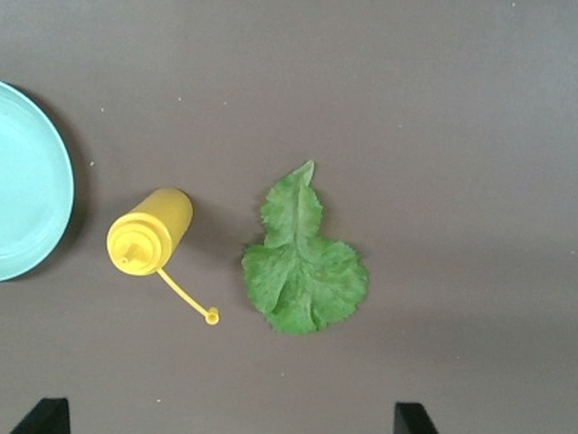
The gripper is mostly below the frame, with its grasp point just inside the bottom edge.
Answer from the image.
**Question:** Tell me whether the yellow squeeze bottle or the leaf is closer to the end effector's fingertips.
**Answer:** yellow squeeze bottle

